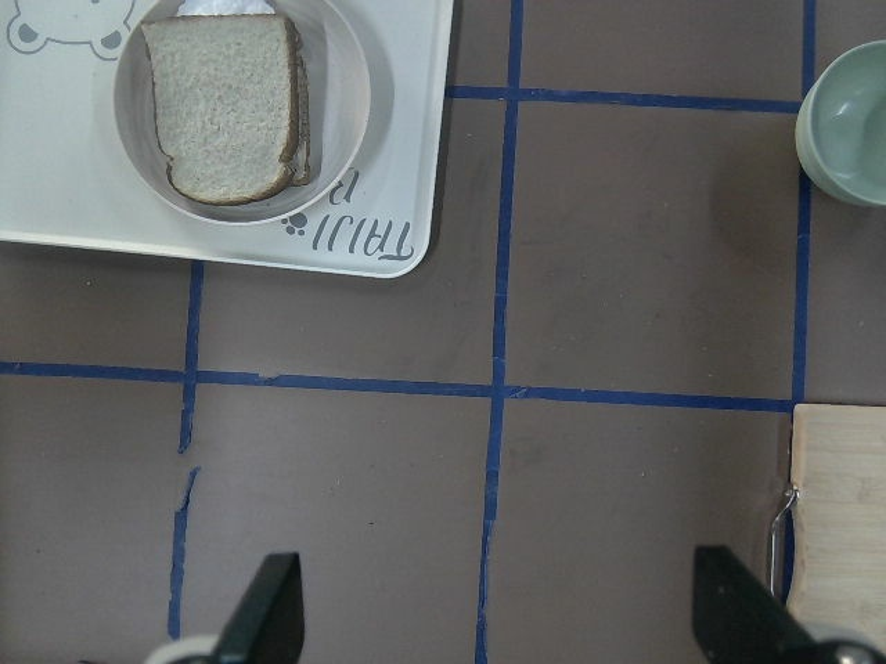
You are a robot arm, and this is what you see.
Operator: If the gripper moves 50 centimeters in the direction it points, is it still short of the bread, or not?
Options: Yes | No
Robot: No
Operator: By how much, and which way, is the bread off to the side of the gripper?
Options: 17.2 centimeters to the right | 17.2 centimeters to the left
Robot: 17.2 centimeters to the left
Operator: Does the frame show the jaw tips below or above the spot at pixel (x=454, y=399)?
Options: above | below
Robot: below
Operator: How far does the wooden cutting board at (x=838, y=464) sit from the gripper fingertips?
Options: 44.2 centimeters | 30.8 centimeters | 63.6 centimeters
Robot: 44.2 centimeters
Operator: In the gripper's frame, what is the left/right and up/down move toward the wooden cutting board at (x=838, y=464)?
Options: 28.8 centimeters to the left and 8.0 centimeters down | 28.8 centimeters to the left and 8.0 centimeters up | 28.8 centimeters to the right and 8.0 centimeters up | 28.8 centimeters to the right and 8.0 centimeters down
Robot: 28.8 centimeters to the right and 8.0 centimeters down
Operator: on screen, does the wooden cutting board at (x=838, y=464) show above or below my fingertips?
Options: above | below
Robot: above
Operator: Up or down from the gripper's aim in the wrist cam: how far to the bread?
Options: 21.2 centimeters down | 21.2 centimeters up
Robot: 21.2 centimeters up
